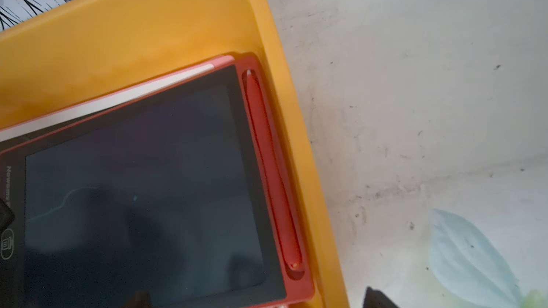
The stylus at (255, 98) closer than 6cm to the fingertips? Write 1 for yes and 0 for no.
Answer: 0
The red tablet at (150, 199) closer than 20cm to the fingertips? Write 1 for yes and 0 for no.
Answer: 1
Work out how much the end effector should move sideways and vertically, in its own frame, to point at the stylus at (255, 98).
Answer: left 0.3cm and up 5.1cm
